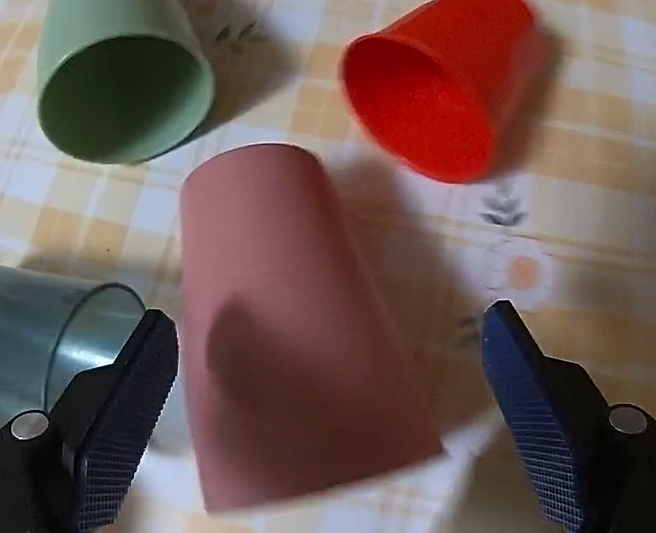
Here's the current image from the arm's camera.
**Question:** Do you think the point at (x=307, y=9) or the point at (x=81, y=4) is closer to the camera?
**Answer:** point at (x=81, y=4)

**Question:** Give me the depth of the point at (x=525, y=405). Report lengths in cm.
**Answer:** 9.1

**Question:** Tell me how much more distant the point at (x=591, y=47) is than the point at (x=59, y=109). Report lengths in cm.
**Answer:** 3.0

